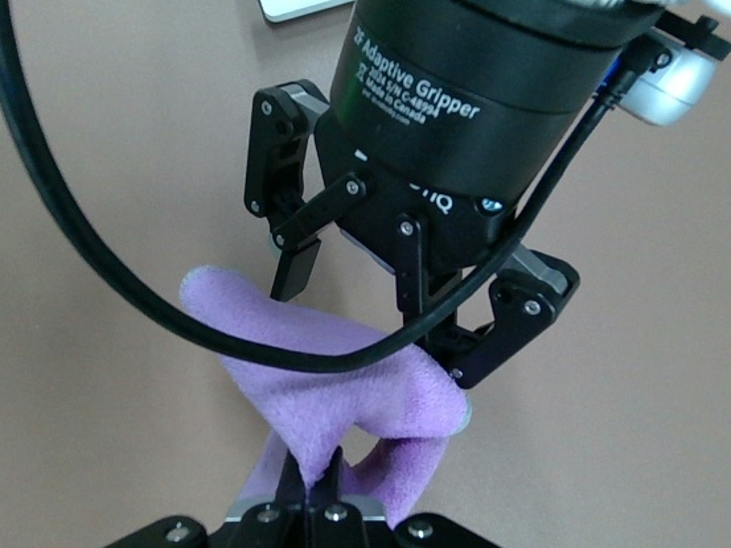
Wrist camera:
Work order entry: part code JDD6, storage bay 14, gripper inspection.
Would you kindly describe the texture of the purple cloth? The purple cloth has a soft, fuzzy texture.
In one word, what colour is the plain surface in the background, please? Beige
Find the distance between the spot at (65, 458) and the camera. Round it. 41 centimetres
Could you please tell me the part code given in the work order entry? The part code in the work order entry is JDD6.
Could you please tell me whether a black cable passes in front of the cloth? Yes, a black cable curves across in front of the cloth.
